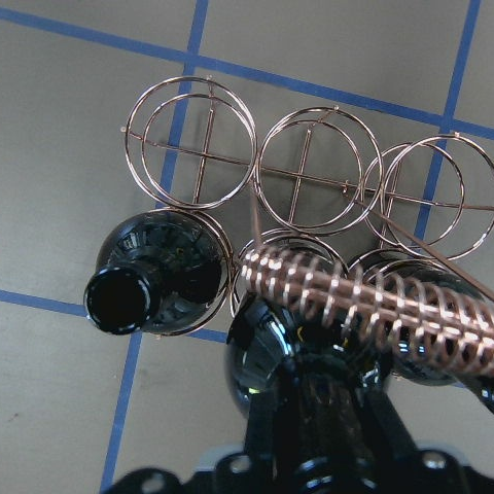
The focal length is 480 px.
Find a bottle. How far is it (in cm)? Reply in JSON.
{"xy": [162, 275], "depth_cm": 20.9}
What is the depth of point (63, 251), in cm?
42.9
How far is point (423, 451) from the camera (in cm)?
11.5
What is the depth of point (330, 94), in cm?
43.2
